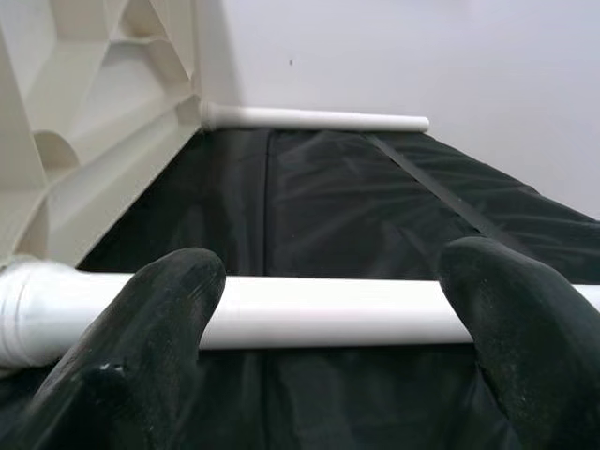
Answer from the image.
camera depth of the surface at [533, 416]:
7 centimetres
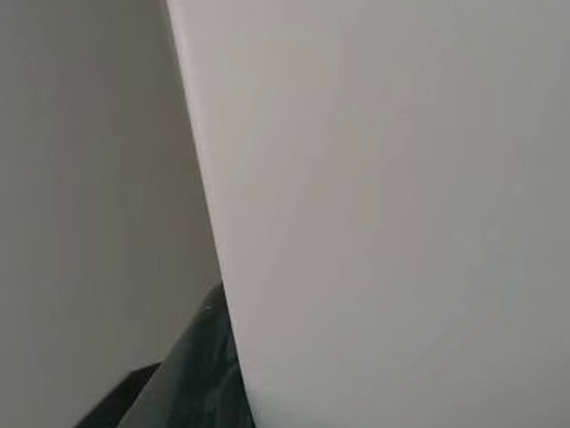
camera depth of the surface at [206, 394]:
6 centimetres
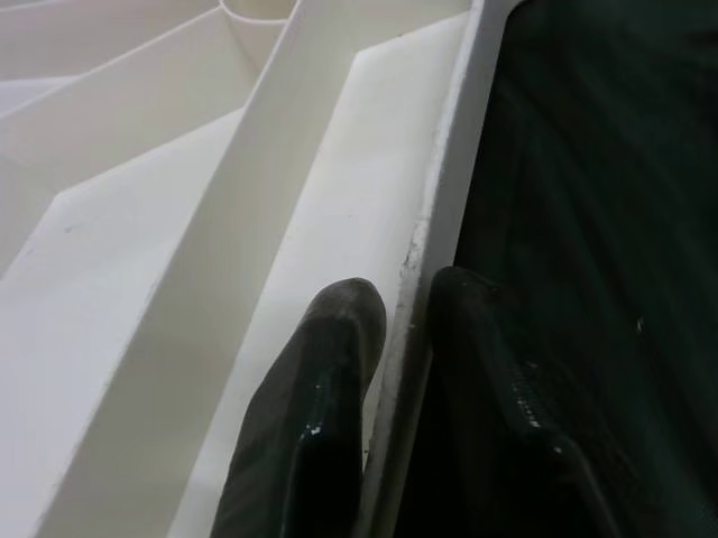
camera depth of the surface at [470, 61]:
13 centimetres
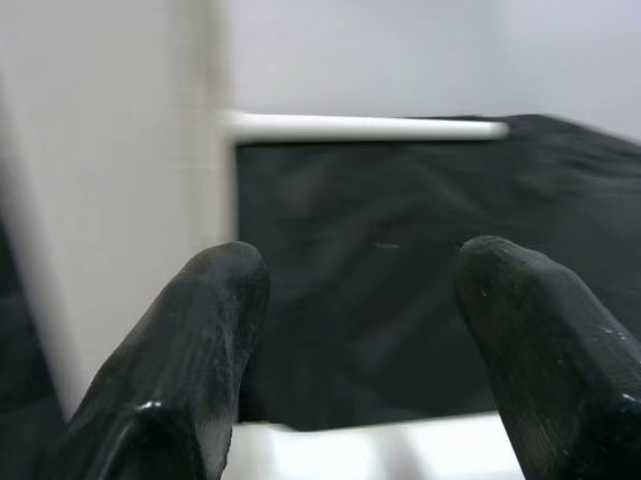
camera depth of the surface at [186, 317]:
7 centimetres
